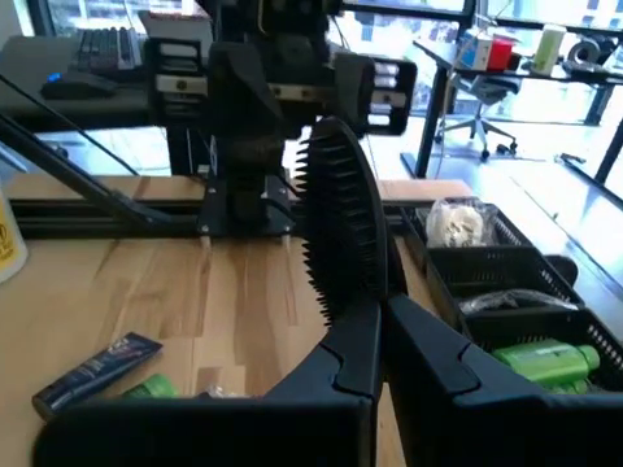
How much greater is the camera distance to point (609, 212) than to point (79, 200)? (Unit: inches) 75.8 inches.
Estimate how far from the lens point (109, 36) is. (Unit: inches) 44.3 inches.
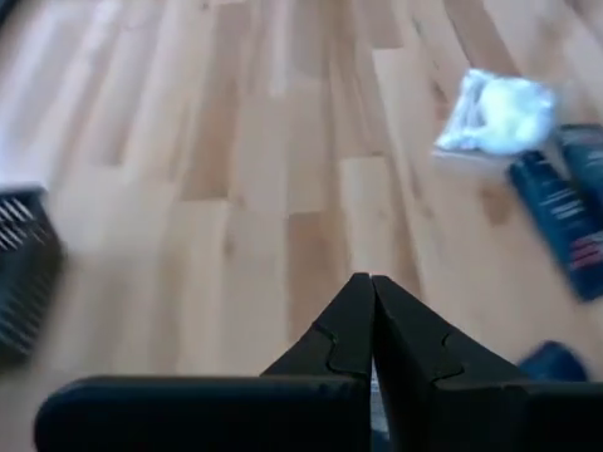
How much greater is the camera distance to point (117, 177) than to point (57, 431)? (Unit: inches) 11.9 inches.
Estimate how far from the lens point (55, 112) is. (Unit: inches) 15.5 inches.
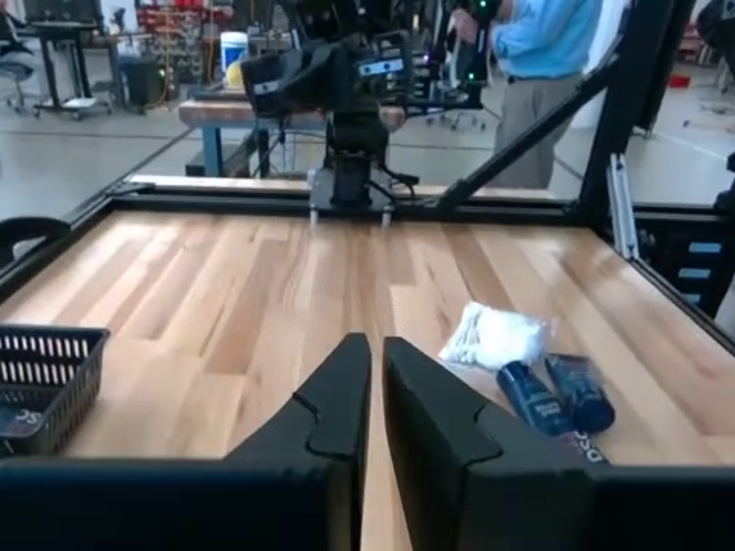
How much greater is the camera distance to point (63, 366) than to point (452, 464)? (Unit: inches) 12.1 inches.
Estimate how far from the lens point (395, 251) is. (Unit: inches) 25.9 inches.
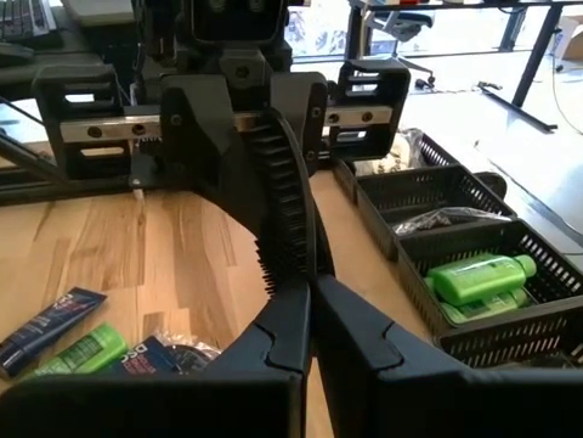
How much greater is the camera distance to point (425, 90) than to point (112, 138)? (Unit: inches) 120.4 inches.
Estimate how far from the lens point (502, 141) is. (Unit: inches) 101.5 inches.
